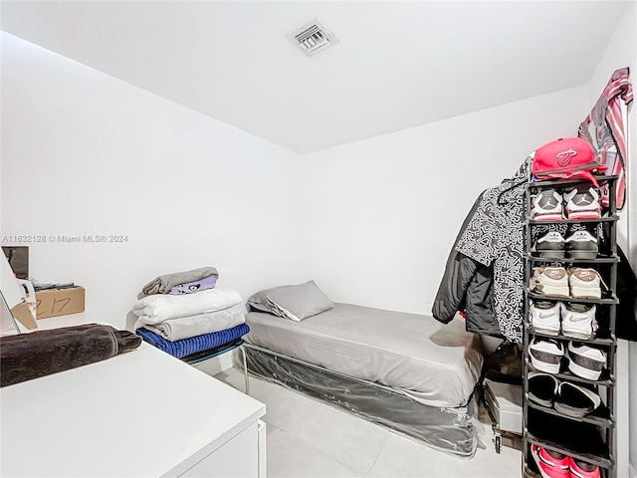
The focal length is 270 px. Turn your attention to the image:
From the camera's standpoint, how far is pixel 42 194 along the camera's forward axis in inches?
61.1

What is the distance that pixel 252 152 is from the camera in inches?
109

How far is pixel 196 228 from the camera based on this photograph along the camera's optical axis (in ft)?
7.52

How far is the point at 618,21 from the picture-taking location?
4.57 ft

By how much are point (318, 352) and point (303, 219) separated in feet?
5.85

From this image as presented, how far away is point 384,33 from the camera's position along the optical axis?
4.80 feet

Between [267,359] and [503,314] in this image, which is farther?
[267,359]

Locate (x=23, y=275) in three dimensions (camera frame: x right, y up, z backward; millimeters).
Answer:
(-1576, -194, -1452)

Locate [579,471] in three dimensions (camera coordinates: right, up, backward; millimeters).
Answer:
(1155, -1027, -1202)

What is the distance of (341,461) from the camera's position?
1.48 m

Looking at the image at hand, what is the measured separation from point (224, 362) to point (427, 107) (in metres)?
2.82

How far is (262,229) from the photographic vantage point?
9.43 feet

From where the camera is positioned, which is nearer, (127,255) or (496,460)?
(496,460)

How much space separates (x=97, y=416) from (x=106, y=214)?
1556mm

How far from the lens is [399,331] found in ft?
6.83

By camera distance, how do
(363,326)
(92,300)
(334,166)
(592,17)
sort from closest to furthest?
(592,17) → (92,300) → (363,326) → (334,166)

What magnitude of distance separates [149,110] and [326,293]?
2.42m

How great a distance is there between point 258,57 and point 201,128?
3.13ft

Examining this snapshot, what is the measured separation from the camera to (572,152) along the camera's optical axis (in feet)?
4.09

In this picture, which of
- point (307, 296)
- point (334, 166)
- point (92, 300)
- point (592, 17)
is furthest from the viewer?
point (334, 166)

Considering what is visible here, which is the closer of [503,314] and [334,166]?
[503,314]

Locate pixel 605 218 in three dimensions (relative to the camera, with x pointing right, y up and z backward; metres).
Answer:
(1.23, 0.09, -1.16)

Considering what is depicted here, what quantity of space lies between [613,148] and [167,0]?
231 centimetres
